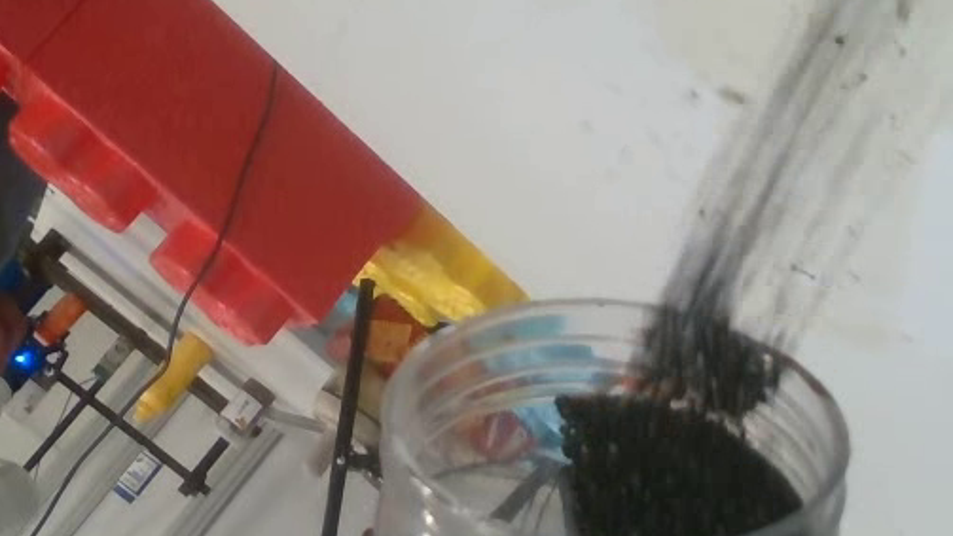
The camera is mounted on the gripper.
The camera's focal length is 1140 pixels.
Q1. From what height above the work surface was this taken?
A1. Around 228 millimeters.

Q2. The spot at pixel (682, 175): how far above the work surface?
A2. Around 0 millimeters.

